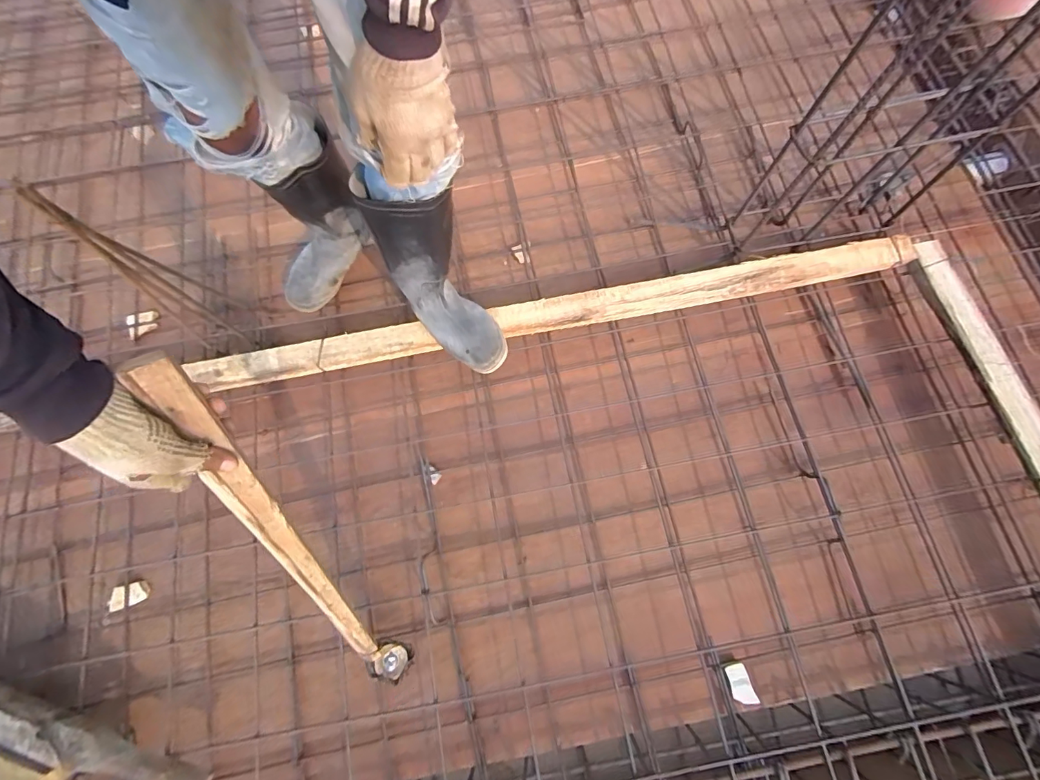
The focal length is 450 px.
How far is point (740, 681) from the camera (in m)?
0.795
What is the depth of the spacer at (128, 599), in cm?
86.3
